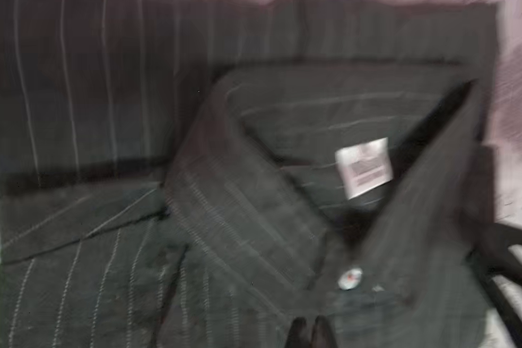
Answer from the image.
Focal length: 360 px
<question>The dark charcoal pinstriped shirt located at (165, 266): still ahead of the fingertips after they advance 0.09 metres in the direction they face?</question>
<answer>No</answer>
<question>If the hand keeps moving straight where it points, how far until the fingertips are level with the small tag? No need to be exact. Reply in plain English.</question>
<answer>Looks like 0.09 metres.</answer>
